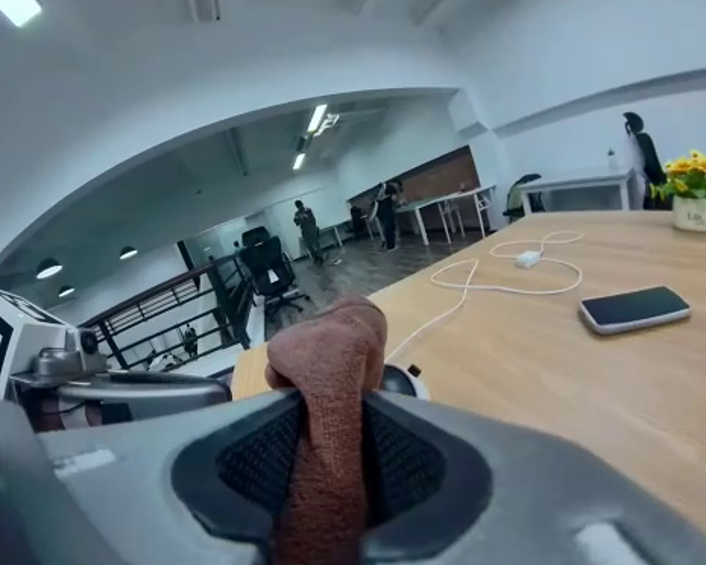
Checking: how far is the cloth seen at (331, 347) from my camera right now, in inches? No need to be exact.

4 inches

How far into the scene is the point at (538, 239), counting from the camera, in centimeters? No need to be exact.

55 centimeters

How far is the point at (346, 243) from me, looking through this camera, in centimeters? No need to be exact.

543 centimeters

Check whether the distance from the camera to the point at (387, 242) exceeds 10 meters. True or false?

False

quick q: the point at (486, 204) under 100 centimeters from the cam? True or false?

False

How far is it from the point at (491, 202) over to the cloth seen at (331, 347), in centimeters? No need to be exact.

360 centimeters

